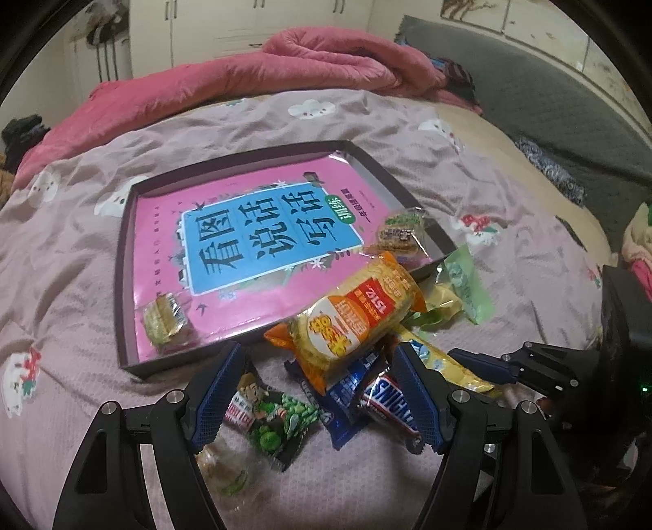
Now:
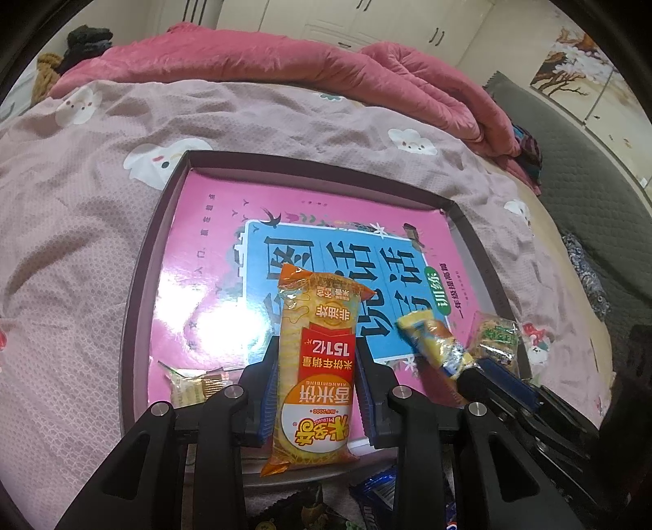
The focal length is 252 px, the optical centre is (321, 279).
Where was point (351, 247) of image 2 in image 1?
[257, 202]
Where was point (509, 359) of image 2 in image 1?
[408, 234]
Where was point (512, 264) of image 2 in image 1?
[429, 170]
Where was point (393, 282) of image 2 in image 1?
[294, 214]
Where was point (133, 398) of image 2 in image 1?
[124, 329]
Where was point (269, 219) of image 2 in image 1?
[197, 207]
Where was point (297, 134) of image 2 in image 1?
[209, 143]
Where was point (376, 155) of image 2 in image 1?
[275, 133]
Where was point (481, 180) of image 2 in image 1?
[395, 116]
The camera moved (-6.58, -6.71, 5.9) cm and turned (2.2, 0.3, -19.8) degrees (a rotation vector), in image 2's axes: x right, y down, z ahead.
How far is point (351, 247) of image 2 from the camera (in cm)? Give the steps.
In image 1: (257, 202)
Lens distortion: small
Corrected for the turn = (257, 202) rotated by (-2.2, -0.3, 19.8) degrees = (284, 195)
Parallax in x = 284 - 351 = -67 px
Pixels from centre = 284 - 321 = -37 px
Depth = (focal length × move right - pixels from centre × move ahead) / parallax = (252 × (-6.58) - (-37) × 5.9) / (-67) = (-1658.16 - (-218.3)) / (-67) = -1439.86 / (-67) = 21.5 cm
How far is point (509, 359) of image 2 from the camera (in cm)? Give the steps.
In image 1: (408, 234)
Lens distortion: too large to triangulate
Estimated depth ≈ 15.6 cm
